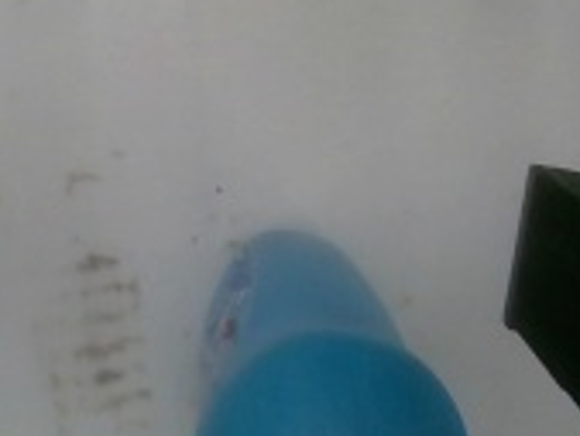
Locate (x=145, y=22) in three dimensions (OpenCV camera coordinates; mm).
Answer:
(-56, -75, 278)

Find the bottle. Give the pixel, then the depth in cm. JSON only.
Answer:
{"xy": [324, 420], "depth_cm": 12.3}

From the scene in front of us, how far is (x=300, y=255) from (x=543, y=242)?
0.166m

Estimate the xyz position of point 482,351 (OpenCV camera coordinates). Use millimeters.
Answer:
(70, 50, 298)

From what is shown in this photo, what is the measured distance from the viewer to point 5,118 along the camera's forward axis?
0.908 ft

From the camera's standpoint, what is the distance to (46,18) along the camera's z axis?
0.275 m

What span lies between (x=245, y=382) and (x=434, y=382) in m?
0.034

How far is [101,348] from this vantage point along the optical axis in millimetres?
287

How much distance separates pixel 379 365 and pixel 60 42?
0.652 ft

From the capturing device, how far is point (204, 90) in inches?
11.08

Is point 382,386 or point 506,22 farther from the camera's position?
point 506,22

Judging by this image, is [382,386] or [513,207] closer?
[382,386]

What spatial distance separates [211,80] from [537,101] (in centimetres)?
12.1

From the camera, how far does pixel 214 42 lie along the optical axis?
0.280 m

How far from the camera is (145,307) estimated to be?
0.942 feet

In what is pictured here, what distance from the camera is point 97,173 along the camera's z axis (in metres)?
0.281

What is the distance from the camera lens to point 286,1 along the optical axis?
0.921ft
